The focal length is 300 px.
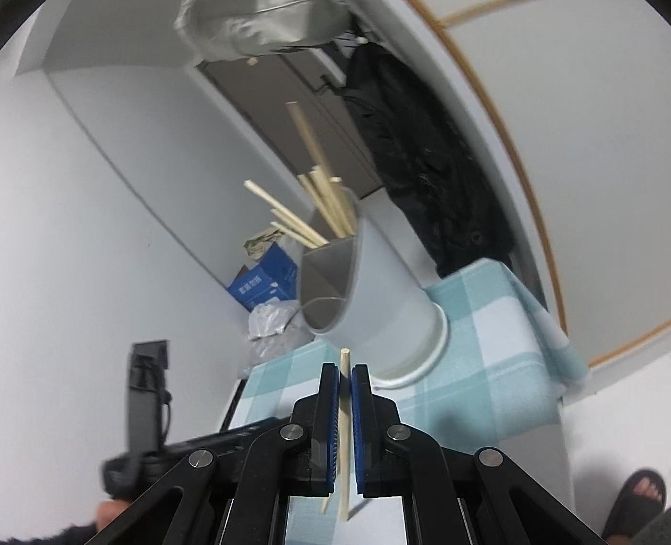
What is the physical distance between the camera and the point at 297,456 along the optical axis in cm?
6.7

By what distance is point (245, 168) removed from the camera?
6.966 ft

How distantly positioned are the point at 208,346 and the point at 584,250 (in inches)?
54.71

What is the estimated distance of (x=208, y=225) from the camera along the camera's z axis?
1.594 meters

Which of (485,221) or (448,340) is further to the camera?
(485,221)

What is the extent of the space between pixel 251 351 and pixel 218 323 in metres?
0.218

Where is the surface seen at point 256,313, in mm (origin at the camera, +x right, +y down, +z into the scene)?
(-390, 200, 1422)

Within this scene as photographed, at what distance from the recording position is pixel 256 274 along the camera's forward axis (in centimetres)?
141.2

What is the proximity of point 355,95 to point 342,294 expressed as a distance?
0.282 meters

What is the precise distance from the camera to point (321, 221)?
1.010 feet

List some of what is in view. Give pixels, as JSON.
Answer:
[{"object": "single chopstick", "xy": [345, 443]}, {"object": "black sandal", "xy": [635, 500]}]

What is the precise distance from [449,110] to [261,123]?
2368mm

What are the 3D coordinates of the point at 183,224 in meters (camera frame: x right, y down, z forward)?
(-0.820, -0.271, 1.439)

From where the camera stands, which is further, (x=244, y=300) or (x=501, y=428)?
(x=244, y=300)

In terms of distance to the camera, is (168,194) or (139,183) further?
(168,194)

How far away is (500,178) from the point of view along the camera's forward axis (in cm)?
26.9

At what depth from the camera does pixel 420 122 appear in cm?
35.7

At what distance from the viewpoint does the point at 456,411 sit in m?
0.213
